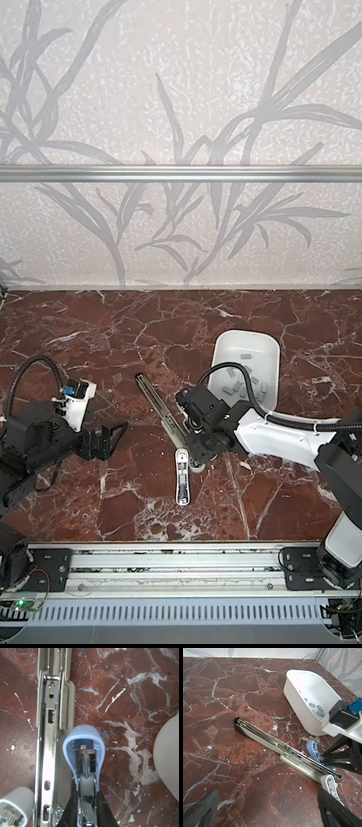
Determine the left-right offset of the long stapler seen at (264, 736) from the fingertips. Roughly is fine. Answer: Left 5 mm.
What depth would a depth sensor at the camera report for the long stapler seen at (264, 736)? Roughly is fine. Answer: About 240 mm.
